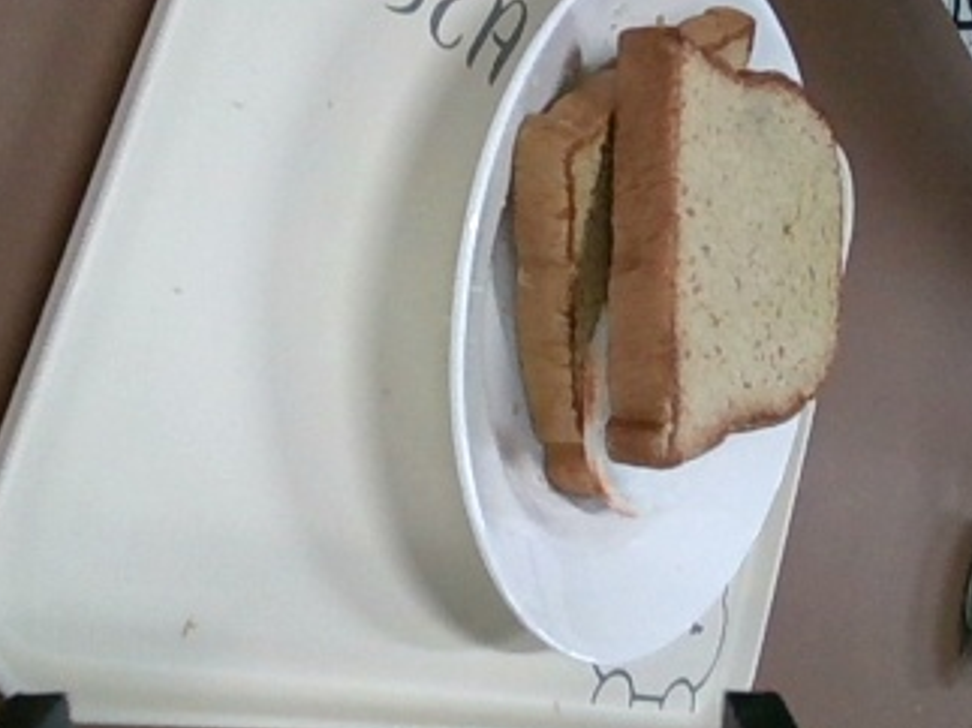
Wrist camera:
Which direction and how far sideways to align the fingertips with the tray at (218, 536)?
Left 4.8 cm
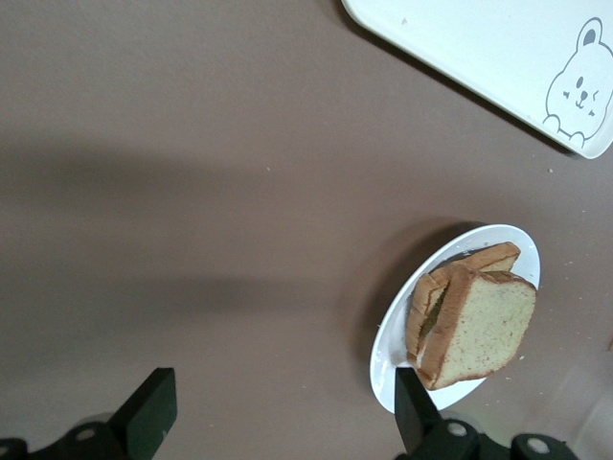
Which direction and how far sideways to align the fingertips with the cream bear-printed tray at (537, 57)?
Right 20.7 cm
